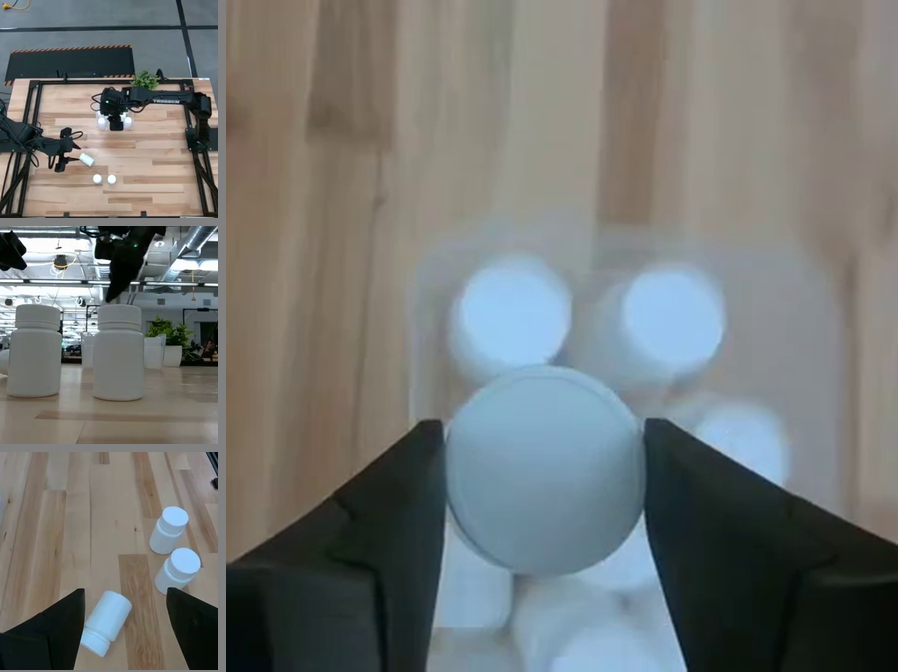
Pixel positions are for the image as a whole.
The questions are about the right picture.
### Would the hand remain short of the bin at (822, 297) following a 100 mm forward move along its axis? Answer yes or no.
Yes

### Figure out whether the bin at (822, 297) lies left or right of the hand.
From what I can see, right.

